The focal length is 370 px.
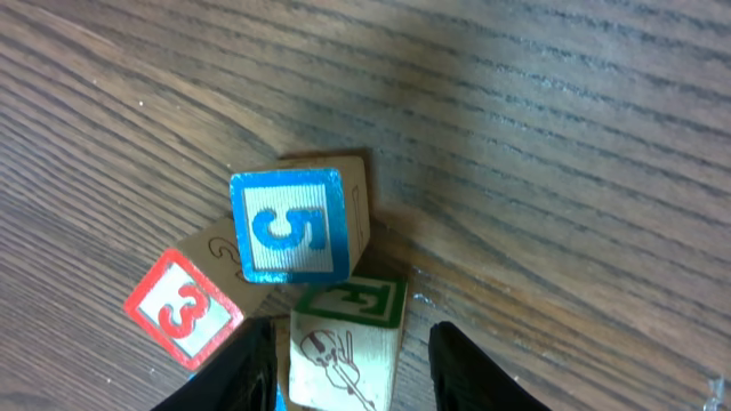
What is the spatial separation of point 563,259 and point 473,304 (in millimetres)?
31

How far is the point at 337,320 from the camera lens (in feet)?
0.324

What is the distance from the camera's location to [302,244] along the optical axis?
0.095 m

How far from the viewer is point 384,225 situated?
0.399ft

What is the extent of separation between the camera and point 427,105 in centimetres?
11.1

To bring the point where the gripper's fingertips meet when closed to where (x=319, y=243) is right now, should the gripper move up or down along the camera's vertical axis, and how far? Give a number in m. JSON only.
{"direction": "up", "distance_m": 0.025}

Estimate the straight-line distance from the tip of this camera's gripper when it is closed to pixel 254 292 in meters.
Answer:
0.038

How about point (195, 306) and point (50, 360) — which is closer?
point (195, 306)

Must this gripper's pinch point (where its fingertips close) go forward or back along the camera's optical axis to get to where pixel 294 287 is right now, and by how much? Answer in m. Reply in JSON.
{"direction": "forward", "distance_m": 0.039}

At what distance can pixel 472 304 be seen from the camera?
0.402 ft

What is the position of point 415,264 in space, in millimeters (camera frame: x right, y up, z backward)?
(18, -20, -123)

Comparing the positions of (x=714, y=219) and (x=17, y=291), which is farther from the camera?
(x=17, y=291)

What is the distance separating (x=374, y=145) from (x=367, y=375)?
2.63 inches

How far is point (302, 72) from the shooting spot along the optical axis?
0.379 feet

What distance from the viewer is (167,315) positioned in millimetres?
108

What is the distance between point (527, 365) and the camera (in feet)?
0.406

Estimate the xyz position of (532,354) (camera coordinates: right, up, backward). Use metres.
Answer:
(0.057, -0.050, -0.123)

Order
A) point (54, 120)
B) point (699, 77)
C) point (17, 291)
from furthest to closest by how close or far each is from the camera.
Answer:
point (17, 291) → point (54, 120) → point (699, 77)

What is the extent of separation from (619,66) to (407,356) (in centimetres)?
11.1

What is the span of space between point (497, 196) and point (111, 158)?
0.446 ft

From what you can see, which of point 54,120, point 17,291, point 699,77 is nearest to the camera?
point 699,77

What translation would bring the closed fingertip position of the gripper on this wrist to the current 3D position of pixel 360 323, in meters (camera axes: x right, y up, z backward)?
(0.000, 0.003, -0.003)

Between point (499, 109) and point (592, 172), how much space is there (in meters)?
0.033

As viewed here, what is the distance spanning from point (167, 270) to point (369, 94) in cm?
7.8

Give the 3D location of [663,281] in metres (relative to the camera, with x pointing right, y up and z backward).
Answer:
(0.090, -0.023, -0.110)

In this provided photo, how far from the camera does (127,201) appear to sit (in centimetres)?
13.8
